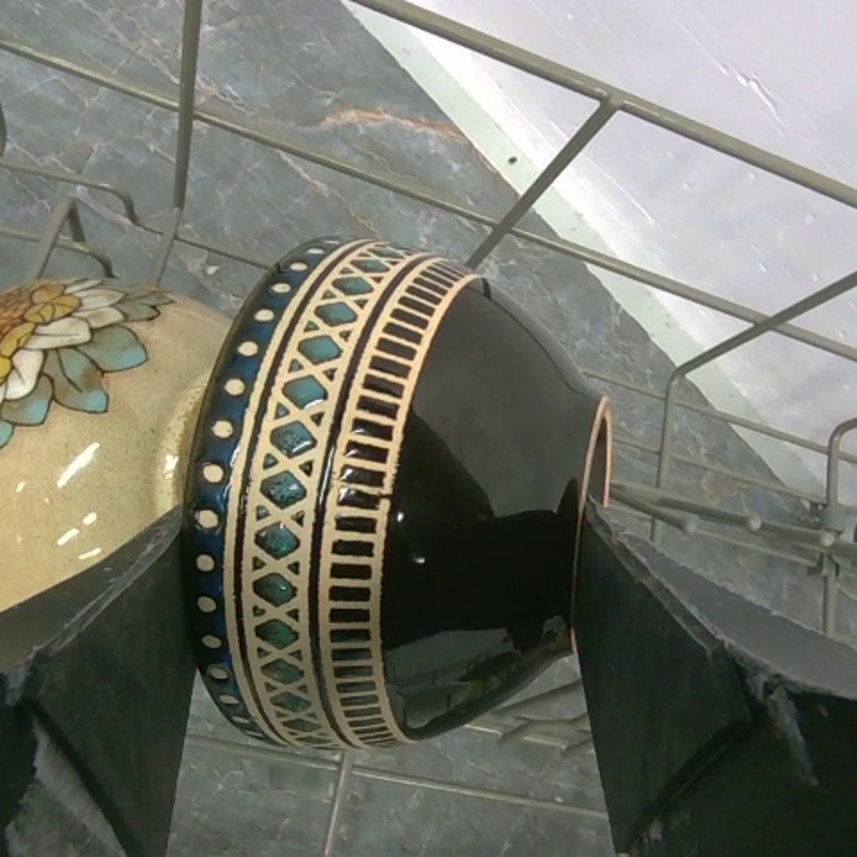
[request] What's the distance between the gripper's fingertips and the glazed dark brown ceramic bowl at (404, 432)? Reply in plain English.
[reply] Straight-line range from the fingertips to the glazed dark brown ceramic bowl at (404, 432): 34 millimetres.
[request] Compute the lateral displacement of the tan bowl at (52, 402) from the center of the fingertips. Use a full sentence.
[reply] Seen from the wrist camera, the tan bowl at (52, 402) is offset from the fingertips by 75 millimetres to the left.
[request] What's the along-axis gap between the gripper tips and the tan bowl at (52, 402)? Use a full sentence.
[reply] The remaining forward travel before the fingers are even with the tan bowl at (52, 402) is 31 millimetres.
